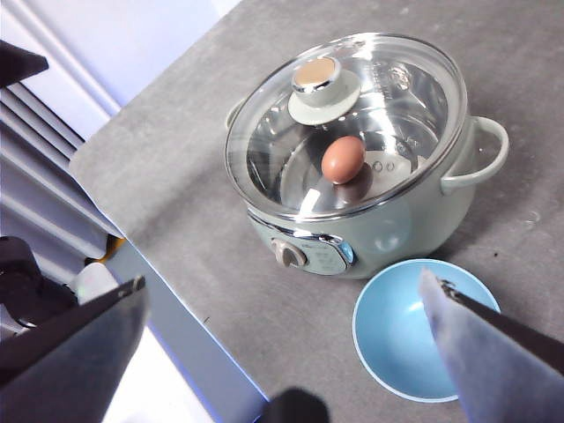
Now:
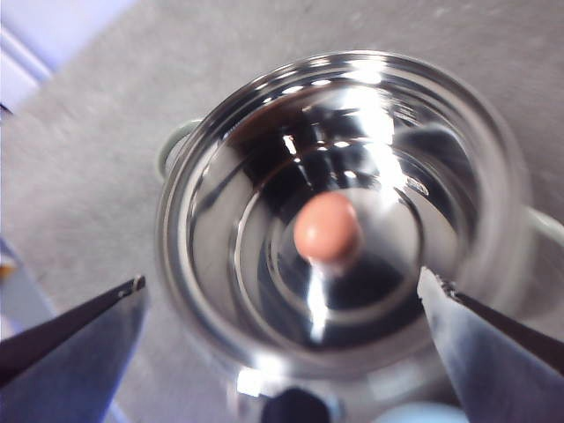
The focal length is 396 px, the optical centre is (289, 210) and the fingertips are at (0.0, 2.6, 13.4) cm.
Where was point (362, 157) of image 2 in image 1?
[369, 120]
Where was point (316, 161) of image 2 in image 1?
[339, 127]
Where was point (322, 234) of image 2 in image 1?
[339, 162]
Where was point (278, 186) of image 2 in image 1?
[313, 144]
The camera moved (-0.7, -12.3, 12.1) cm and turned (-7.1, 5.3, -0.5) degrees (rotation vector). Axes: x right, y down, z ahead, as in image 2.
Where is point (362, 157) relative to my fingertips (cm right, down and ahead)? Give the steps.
Same point in image 1: (369, 120)
Lens distortion: small
With the camera's turn undone = (369, 120) rotated by (7.1, -5.3, 0.5) degrees = (335, 69)
Shift in y = 69 − 157 = -88 px
Pixels from centre = 69 − 210 = -141 px
Depth = (focal length × move down − pixels from centre × move ahead) / shift = (396 × (-12.3) − (-141) × 12.1) / (-88) = (-4870.8 − (-1706.1)) / (-88) = -3164.7 / (-88) = 36.0 cm
Right of the camera = (x − centre x) × depth / focal length = (362 − 289) × 36.0 / 396 = 6.6 cm
Down from the camera = (y − centre y) × depth / focal length = (157 − 210) × 36.0 / 396 = -4.8 cm
Offset = (right, down, depth) − fingertips = (6.6, -4.8, 36.0) − (0.0, 2.6, 13.4) = (6.6, -7.4, 22.6) cm
Between the fingers? no
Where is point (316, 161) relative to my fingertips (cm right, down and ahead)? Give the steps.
Same point in image 1: (339, 127)
Lens distortion: small
With the camera's turn undone = (339, 127) rotated by (7.1, -5.3, 0.5) degrees = (304, 75)
Shift in y = 75 − 161 = -86 px
Pixels from centre = 75 − 210 = -135 px
Depth = (focal length × move down − pixels from centre × move ahead) / shift = (396 × (-12.3) − (-135) × 12.1) / (-86) = (-4870.8 − (-1633.5)) / (-86) = -3237.3 / (-86) = 37.6 cm
Right of the camera = (x − centre x) × depth / focal length = (316 − 289) × 37.6 / 396 = 2.6 cm
Down from the camera = (y − centre y) × depth / focal length = (161 − 210) × 37.6 / 396 = -4.7 cm
Offset = (right, down, depth) − fingertips = (2.6, -4.7, 37.6) − (0.0, 2.6, 13.4) = (2.6, -7.3, 24.2) cm
Between the fingers? no
